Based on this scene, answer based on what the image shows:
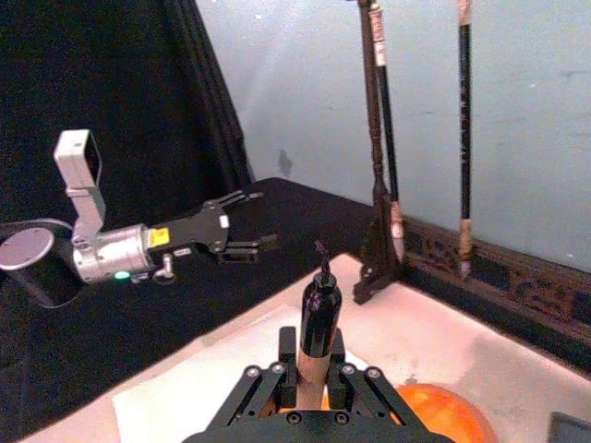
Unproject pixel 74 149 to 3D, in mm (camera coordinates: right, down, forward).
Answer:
(-190, -63, 312)

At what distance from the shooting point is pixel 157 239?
0.425 meters

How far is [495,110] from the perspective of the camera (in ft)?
1.393

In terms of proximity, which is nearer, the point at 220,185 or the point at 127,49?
the point at 127,49

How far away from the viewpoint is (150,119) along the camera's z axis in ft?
2.972

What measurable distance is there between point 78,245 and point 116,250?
0.038m

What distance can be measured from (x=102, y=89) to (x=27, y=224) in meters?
0.536

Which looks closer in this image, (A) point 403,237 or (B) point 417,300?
(A) point 403,237

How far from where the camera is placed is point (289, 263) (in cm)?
57.8

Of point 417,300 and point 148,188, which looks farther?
point 148,188

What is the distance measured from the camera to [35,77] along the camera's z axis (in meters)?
0.755

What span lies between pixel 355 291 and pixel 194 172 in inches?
27.27

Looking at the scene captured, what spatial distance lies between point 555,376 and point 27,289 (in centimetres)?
52.4

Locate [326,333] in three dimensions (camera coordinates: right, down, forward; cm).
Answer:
(1.1, 3.9, 12.5)

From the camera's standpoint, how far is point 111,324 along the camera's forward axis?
1.774 ft

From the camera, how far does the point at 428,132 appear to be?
0.514 metres

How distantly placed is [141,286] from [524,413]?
0.558 meters

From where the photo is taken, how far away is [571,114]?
365mm

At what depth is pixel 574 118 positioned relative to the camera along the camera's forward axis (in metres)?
0.364

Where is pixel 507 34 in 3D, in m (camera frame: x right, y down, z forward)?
(0.226, -0.198, 0.380)

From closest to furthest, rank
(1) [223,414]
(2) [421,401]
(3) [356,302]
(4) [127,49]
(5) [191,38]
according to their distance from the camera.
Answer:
(1) [223,414], (2) [421,401], (3) [356,302], (4) [127,49], (5) [191,38]

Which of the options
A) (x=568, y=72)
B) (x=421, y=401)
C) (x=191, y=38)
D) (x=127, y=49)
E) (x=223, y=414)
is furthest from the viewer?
(x=191, y=38)

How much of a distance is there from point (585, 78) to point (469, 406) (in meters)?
0.321
